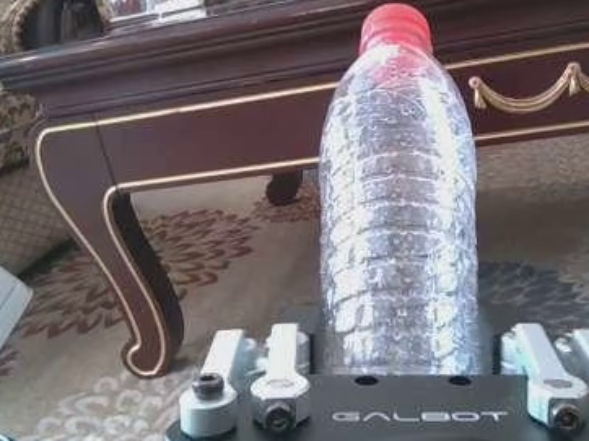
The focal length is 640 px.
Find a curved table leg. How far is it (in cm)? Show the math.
Position in the image: (87, 197)
Edges: (60, 128), (168, 370)
Size in the image = √((168 - 60)² + (370 - 128)²) = 265 px
Actual size ≈ 40.3 cm
Depth = focal length · actual size / size in the image = 640 · 40.3 / 265 = 97.3 cm
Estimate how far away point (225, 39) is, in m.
0.758
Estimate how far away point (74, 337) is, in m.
1.166
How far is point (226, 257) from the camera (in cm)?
137.7
